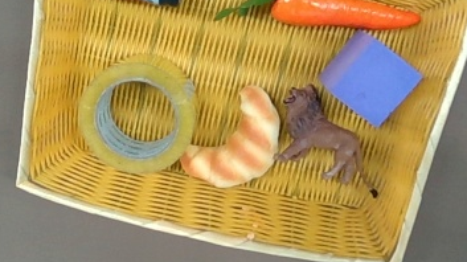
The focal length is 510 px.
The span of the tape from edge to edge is 11 centimeters.
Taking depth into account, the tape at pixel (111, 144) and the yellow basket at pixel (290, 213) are 20 centimeters apart.
